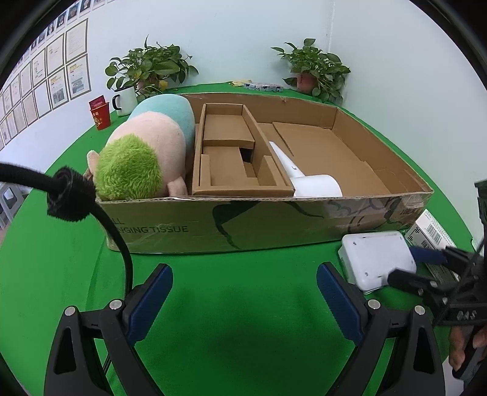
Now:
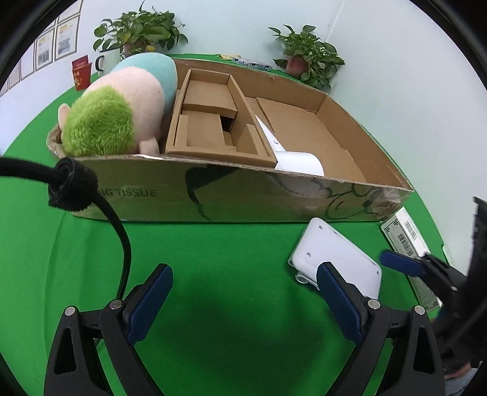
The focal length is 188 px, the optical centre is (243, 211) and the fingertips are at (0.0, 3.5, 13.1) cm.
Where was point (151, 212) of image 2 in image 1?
[184, 245]
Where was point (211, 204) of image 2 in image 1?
[239, 234]
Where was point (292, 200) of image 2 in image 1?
[314, 223]
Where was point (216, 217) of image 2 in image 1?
[245, 246]
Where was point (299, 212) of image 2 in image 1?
[322, 232]
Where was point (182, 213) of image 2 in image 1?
[213, 244]
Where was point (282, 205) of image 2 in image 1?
[306, 228]
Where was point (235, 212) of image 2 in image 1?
[262, 239]
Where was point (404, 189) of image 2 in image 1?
[423, 193]
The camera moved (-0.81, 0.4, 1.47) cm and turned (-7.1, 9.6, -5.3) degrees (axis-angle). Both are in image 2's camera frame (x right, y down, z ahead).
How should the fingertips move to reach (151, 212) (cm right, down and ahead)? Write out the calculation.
In image 1: (184, 245)
Lens distortion: small
With the camera's turn undone = (184, 245) rotated by (7.1, -9.6, 5.3) degrees = (146, 215)
Parallax in x = 146 - 151 = -5 px, too small to triangulate
Depth by eye ≈ 14.5 cm
Right of the camera ≈ -7.8 cm
Down from the camera ≈ 0.1 cm
From the fingertips = (right, down, depth) - fingertips = (-7.8, 0.1, 14.5) - (0.0, 3.5, 13.1) = (-7.8, -3.4, 1.4) cm
If I closed now, would that point be between the fingertips? no
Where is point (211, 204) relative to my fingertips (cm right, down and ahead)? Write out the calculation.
In image 1: (239, 234)
Lens distortion: small
With the camera's turn undone = (239, 234) rotated by (7.1, -9.6, 5.3) degrees = (206, 209)
Parallax in x = 206 - 211 = -5 px, too small to triangulate
Depth by eye ≈ 15.0 cm
Right of the camera = (x - centre x) × depth / focal length = (211 - 243) × 15.0 / 188 = -2.6 cm
Down from the camera = (y - centre y) × depth / focal length = (204 - 211) × 15.0 / 188 = -0.6 cm
From the fingertips = (right, down, depth) - fingertips = (-2.6, -0.6, 15.0) - (0.0, 3.5, 13.1) = (-2.6, -4.1, 1.9) cm
If I closed now, would that point be between the fingertips? no
